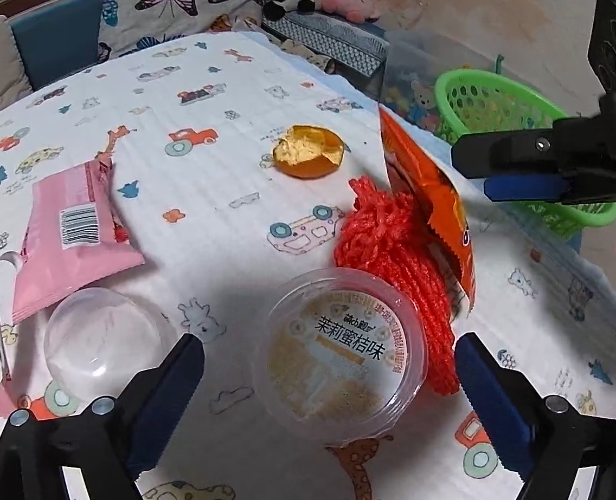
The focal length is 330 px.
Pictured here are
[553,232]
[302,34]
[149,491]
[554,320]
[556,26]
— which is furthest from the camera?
[302,34]

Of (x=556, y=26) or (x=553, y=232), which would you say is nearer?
(x=553, y=232)

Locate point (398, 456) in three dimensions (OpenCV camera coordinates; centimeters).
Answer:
(4.1, 9.6, 13.0)

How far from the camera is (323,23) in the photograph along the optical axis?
38.09 inches

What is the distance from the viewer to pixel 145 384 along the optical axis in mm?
77

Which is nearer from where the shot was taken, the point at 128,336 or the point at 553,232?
the point at 128,336

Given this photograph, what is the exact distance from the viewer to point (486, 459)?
129 mm

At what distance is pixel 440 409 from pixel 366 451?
0.146ft

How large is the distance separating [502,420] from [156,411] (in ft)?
0.292

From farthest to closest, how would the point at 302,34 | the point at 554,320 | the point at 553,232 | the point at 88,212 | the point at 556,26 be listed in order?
1. the point at 302,34
2. the point at 556,26
3. the point at 553,232
4. the point at 554,320
5. the point at 88,212

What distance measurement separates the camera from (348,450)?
0.130m

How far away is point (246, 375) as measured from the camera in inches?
5.77

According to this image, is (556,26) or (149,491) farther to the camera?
(556,26)

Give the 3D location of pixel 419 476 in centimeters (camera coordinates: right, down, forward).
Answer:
(5.1, 10.7, 12.3)

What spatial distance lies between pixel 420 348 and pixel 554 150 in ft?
0.284

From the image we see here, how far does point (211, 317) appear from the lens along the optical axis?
0.162m

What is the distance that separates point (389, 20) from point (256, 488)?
1312 millimetres

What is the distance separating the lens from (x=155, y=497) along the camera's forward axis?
0.103 metres

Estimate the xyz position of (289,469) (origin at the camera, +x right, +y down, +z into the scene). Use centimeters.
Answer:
(-0.9, 9.5, 12.2)

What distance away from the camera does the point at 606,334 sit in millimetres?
184

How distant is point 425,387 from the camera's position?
15.2cm

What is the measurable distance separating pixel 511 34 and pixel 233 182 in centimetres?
100.7

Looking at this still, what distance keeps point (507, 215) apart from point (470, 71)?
9.72 inches
